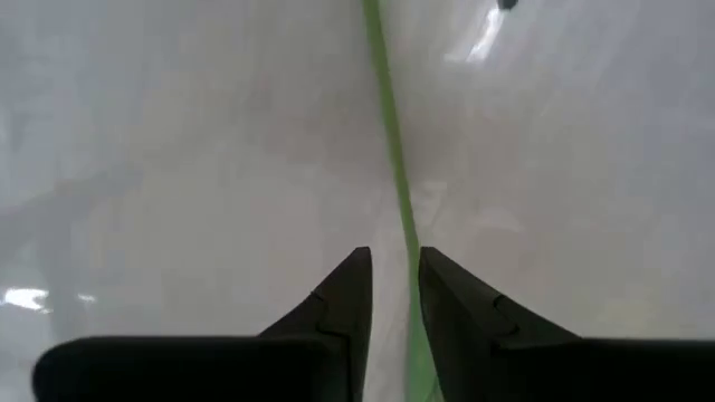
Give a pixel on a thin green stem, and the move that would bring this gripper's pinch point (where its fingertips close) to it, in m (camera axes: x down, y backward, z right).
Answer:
[398,168], offset (-0.031, -0.024, 0.003)

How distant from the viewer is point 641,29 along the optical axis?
4.44 inches

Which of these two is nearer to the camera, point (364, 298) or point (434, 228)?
point (364, 298)

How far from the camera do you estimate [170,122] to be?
0.129 meters

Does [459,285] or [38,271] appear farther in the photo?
[38,271]

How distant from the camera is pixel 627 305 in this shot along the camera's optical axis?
0.507ft

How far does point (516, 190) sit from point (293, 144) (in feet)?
0.278

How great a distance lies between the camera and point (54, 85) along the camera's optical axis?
125 millimetres

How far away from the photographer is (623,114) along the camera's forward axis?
12.3 cm

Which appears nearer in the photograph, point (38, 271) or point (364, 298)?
point (364, 298)

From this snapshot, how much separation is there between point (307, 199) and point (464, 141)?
0.203 ft

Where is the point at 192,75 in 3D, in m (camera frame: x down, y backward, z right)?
(-0.044, -0.123, -0.058)

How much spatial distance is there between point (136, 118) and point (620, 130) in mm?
172

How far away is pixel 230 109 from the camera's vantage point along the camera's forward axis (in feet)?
0.417

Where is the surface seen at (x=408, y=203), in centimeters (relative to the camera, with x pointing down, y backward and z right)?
(0.0, -13.9, 1.8)

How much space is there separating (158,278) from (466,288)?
0.138m

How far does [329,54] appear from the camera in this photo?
0.119m

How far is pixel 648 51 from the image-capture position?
11.5 centimetres
